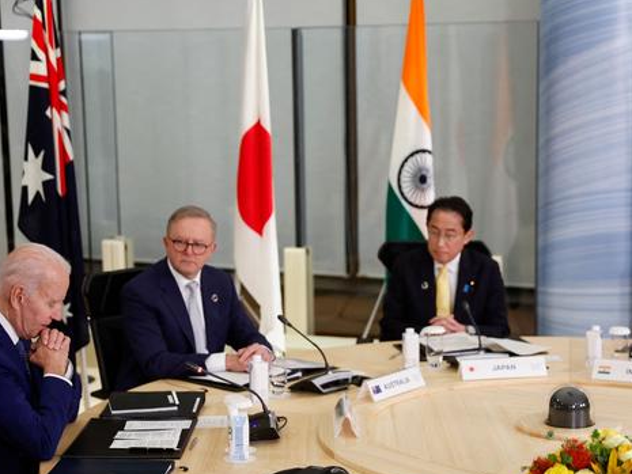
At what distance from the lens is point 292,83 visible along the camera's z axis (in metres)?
6.90

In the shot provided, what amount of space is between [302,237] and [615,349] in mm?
3348

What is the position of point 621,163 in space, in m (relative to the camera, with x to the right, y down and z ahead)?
(1.79, -0.43, 5.74)

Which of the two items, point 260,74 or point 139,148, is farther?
point 139,148

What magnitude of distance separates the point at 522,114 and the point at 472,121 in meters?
0.34

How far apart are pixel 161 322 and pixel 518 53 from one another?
3469mm

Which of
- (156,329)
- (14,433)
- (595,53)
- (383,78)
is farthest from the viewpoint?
(383,78)

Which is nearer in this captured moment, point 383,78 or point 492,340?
point 492,340

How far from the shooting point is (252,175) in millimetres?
5905

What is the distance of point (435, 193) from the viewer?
6.66m

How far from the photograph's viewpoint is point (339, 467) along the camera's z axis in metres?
2.58

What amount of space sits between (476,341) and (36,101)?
287cm

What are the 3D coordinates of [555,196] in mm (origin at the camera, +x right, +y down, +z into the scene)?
(1459, -249, 6001)

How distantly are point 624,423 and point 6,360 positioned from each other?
187 centimetres

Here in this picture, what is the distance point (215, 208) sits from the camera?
7.14 metres

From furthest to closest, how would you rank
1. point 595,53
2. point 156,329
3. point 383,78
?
point 383,78 → point 595,53 → point 156,329

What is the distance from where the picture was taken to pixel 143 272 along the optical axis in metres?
4.08

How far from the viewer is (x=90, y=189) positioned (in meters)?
7.10

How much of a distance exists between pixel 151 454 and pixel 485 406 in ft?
3.79

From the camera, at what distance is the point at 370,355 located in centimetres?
405

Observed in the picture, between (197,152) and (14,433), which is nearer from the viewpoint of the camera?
(14,433)

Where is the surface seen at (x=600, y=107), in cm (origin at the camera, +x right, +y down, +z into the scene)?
(166, -76, 574)

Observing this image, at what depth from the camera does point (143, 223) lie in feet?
23.7
